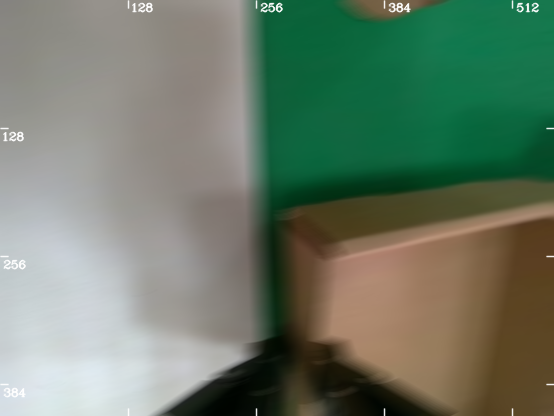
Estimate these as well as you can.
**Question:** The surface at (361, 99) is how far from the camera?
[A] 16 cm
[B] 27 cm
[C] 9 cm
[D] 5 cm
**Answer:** A

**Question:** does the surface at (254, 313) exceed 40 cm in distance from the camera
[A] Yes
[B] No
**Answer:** B

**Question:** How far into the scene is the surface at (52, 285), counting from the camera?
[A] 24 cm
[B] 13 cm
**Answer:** B

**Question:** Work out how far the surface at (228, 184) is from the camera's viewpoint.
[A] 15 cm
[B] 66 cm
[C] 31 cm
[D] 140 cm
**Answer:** A

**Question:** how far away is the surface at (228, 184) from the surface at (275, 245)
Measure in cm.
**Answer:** 4 cm

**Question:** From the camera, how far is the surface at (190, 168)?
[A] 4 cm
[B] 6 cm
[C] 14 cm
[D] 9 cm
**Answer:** C

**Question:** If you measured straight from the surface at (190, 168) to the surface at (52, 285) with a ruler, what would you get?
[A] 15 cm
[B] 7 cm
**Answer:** B

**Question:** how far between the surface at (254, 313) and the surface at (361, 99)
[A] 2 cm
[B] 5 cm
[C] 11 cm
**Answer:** C

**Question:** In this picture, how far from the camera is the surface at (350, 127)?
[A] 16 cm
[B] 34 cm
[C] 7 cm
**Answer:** A

